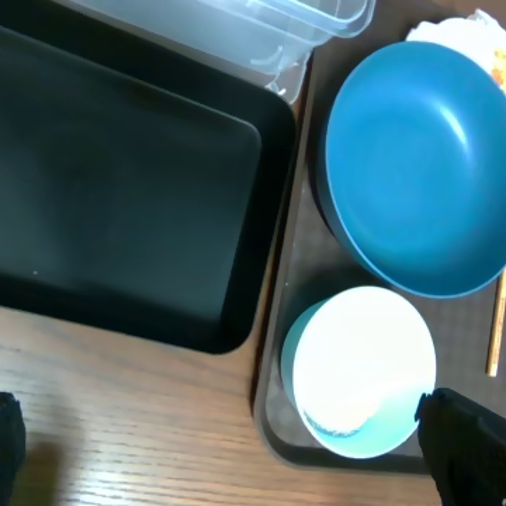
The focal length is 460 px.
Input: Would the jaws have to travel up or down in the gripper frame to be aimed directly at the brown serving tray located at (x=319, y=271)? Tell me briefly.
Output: The gripper should go down.
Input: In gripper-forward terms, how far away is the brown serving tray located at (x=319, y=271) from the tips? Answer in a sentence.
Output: Projected onto the approach axis, the distance from the fingertips to the brown serving tray located at (x=319, y=271) comes to 9.9 in.
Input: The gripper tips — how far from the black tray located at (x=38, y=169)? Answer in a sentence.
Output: The distance from the fingertips to the black tray located at (x=38, y=169) is 10.1 in.
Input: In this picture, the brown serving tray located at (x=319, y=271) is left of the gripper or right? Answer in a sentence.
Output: The lateral correction needed for the brown serving tray located at (x=319, y=271) is to the right.
